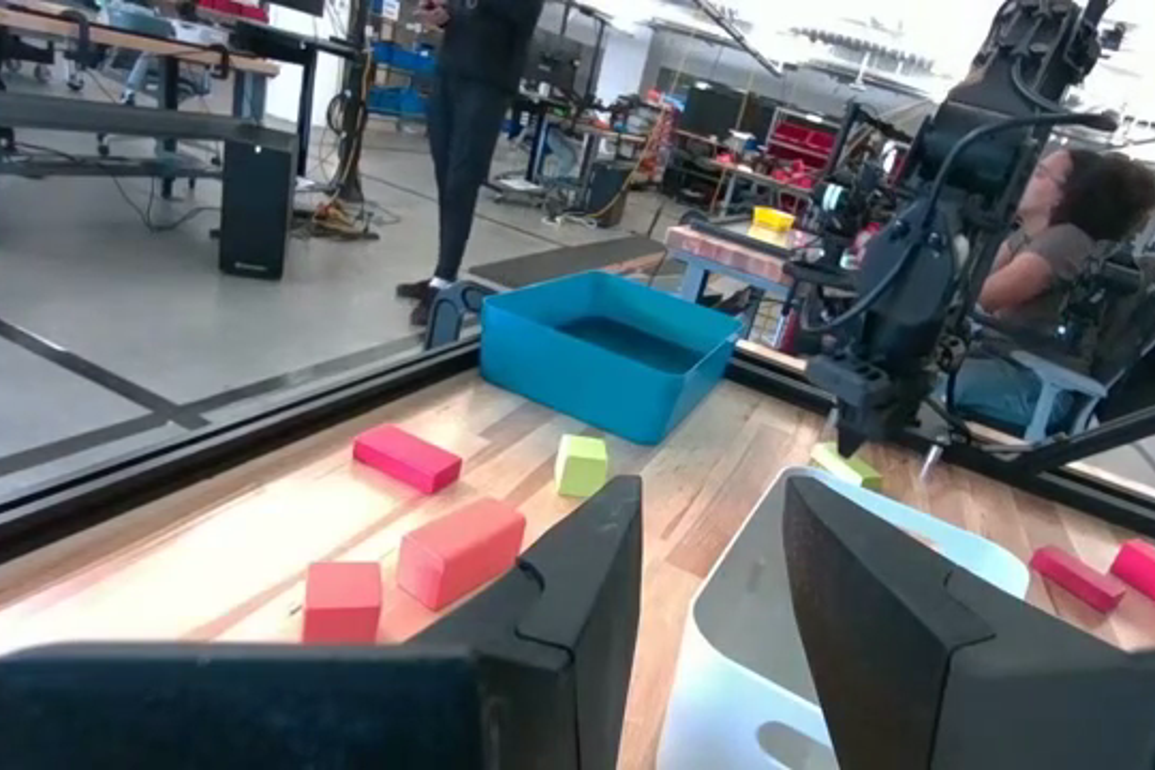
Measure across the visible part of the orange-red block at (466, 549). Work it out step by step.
Real size ≈ 7.0 cm
Endpoints: (401, 583), (525, 520)
Apparent size = √((525 - 401)² + (583 - 520)²) = 139 px
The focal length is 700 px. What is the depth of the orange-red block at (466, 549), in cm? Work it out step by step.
Distance from the camera = focal length · real size / apparent size = 700 · 7.0 / 139 = 35.3 cm
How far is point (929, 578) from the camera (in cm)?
7.2
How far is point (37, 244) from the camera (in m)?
2.722
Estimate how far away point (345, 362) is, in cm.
252.7
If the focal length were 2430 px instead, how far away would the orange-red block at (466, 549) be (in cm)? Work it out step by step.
Distance from the camera = focal length · real size / apparent size = 2430 · 7.0 / 139 = 122.4 cm
